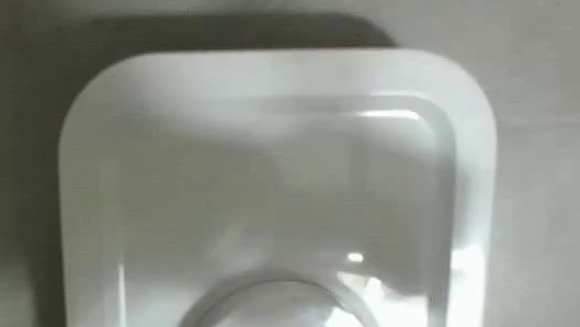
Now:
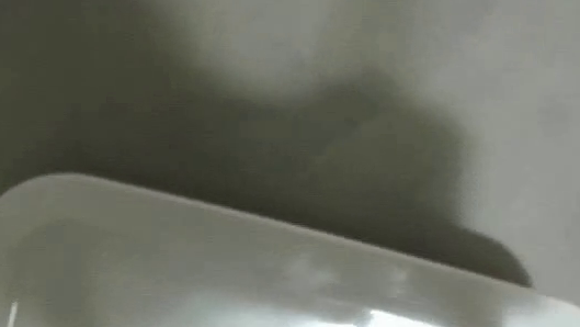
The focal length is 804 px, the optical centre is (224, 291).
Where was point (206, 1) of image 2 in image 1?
out of view
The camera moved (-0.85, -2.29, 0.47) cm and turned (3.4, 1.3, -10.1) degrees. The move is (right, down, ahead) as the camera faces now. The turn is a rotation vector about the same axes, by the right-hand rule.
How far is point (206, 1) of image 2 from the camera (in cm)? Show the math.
Match in image 1: out of view, so can't triangulate
Depth ≈ 19.8 cm
